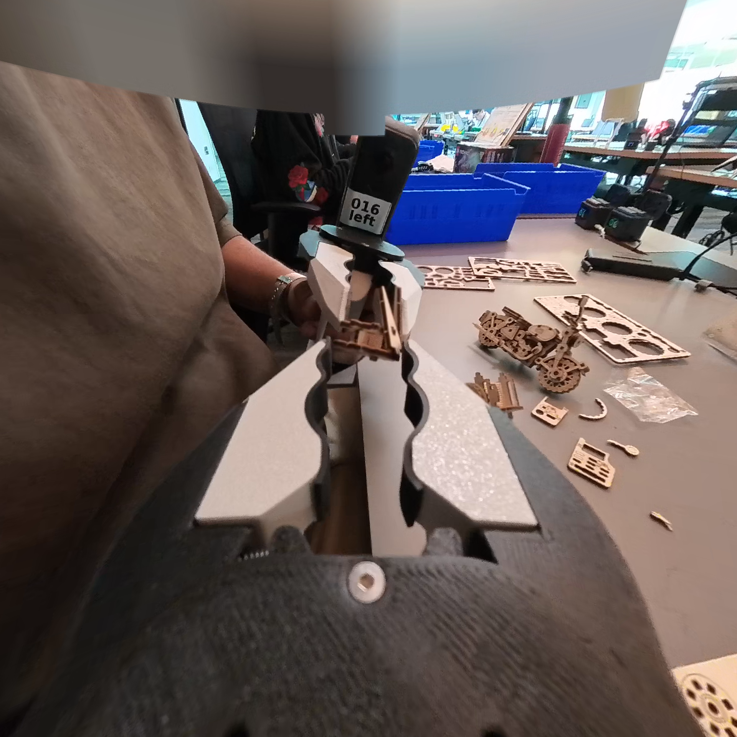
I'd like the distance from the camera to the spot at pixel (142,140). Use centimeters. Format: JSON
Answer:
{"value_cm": 18.2}
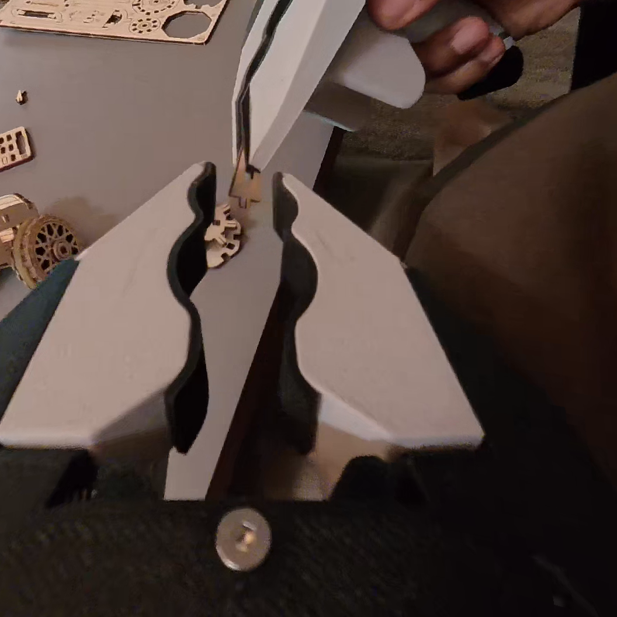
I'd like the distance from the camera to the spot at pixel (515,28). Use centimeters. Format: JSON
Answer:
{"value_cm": 20.8}
